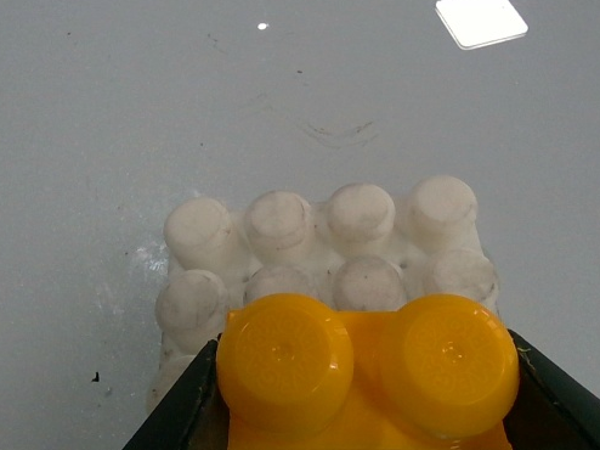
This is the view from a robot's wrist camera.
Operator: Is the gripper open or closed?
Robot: Closed around a block
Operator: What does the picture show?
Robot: A gripper holds a yellow-orange studded toy block over a white studded piece on a grey surface.
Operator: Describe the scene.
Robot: A yellow-orange toy building block with round studs is held between dark gripper fingers at the bottom of the view. Below it, a white studded block or plate rests on a smooth grey surface. The surface has a few scuffs and dark specks, and bright light reflects near the top.
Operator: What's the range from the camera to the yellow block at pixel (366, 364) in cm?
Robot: 9.9 cm.
